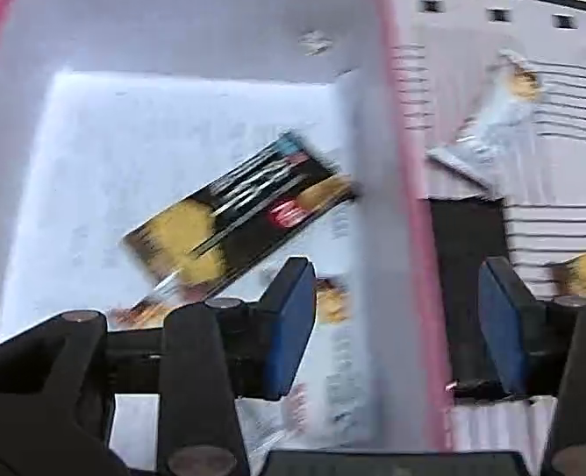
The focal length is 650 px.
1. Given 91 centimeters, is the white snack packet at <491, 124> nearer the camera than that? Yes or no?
yes
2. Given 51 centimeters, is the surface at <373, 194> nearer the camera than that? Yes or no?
yes
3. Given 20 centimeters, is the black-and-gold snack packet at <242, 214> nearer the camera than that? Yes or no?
no
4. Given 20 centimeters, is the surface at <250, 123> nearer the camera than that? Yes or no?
no
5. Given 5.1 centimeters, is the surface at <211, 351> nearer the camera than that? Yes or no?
no
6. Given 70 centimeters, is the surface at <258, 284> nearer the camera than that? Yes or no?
yes
